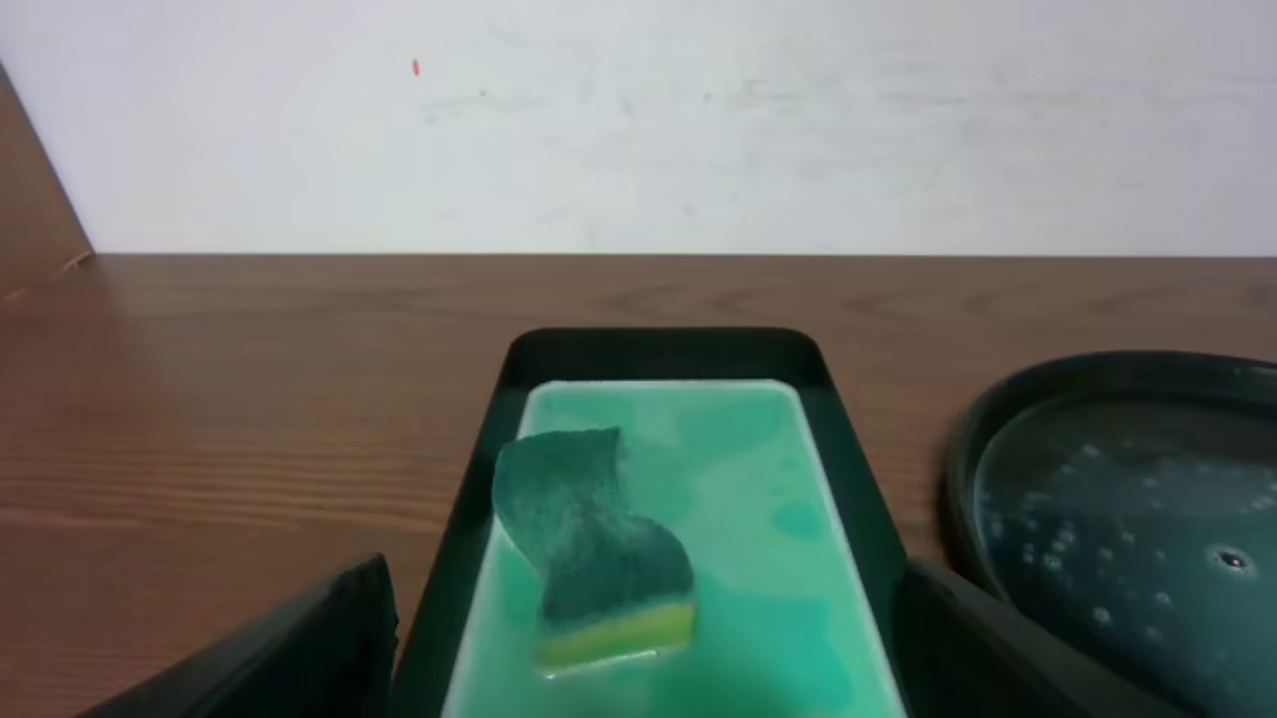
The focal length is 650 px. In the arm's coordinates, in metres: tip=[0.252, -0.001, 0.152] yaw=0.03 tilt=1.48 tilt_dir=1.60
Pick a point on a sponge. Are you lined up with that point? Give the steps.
Sponge: at (605, 555)
Where the gripper would land if lowered vertically: below the image
Gap right in the image: about -0.014 m
Gap up in the image: about 0.119 m
Image right, in the arm's axes = (cos(yaw), sin(yaw)) = (cos(0.03), sin(0.03)) = (1.000, 0.030)
Image up, in the arm's axes = (-sin(yaw), cos(yaw)) = (-0.030, 1.000)
Move = gap right * image right + gap up * image up = -0.014 * (1.000, 0.030) + 0.119 * (-0.030, 1.000) = (-0.018, 0.119) m
Goal = tip + move = (0.252, -0.001) + (-0.018, 0.119) = (0.234, 0.118) m
Length of the move = sqrt((-0.018)^2 + 0.119^2) = 0.120 m
Lined up (within 0.02 m)? 0.120 >= 0.02, so no
